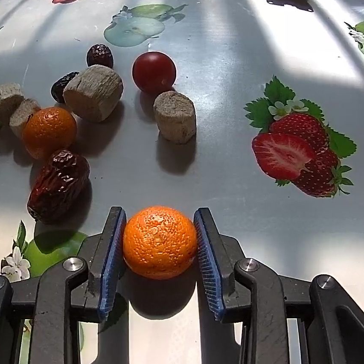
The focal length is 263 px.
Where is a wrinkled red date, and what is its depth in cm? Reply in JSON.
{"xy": [59, 179], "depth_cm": 12.9}
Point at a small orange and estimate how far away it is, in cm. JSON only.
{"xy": [160, 242], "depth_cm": 9.8}
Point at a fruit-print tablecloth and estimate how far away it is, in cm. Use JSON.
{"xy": [289, 57], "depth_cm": 19.3}
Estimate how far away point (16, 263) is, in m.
0.12
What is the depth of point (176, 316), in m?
0.10
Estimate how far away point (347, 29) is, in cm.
21.5
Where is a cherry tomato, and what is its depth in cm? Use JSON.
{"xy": [154, 71], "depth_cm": 16.6}
